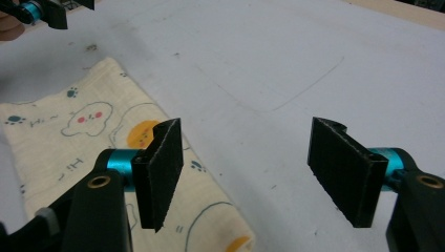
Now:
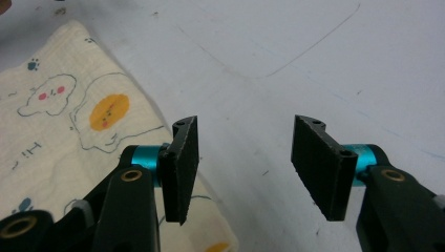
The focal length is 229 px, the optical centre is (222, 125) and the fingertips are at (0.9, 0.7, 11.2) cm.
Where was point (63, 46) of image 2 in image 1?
[100, 79]
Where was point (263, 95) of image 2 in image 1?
[270, 125]
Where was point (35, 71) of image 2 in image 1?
[73, 98]
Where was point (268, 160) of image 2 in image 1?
[275, 176]
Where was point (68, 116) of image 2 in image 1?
[107, 137]
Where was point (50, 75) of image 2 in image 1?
[88, 102]
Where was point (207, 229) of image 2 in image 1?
[232, 226]
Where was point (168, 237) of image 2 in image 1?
[199, 235]
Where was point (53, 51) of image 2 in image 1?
[90, 82]
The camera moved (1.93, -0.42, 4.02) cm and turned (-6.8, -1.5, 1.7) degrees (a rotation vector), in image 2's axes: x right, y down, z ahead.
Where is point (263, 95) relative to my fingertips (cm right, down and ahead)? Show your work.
In image 1: (270, 125)
Lens distortion: small
Without the rotation = (270, 125) rotated by (6.8, 1.5, -1.7) degrees = (276, 96)
Parallax in x = 276 − 263 = 13 px
Pixels from centre = 276 − 222 = 54 px
Depth = (focal length × move right − pixels from centre × move ahead) / parallax = (229 × 1.93 − 54 × 4.02) / 13 = (441.97 − 217.08) / 13 = 224.89 / 13 = 17.3 cm
Right of the camera = (x − centre x) × depth / focal length = (263 − 222) × 17.3 / 229 = 3.1 cm
Down from the camera = (y − centre y) × depth / focal length = (95 − 125) × 17.3 / 229 = -2.3 cm
Offset = (right, down, depth) − fingertips = (3.1, -2.3, 17.3) − (0.9, 0.7, 11.2) = (2.2, -3.0, 6.1) cm
Would the fingertips close on that exact spot? no
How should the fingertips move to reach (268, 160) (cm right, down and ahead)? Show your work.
In image 1: (275, 176)
Lens distortion: small, but the parallax is too slight for a reliable depth
Estimated depth ≈ 14.6 cm
Right of the camera = (x − centre x) × depth / focal length = (268 − 222) × 14.6 / 229 = 2.9 cm
Down from the camera = (y − centre y) × depth / focal length = (160 − 125) × 14.6 / 229 = 2.2 cm
Offset = (right, down, depth) − fingertips = (2.9, 2.2, 14.6) − (0.9, 0.7, 11.2) = (2.0, 1.5, 3.4) cm
Would the fingertips close on that exact spot? no
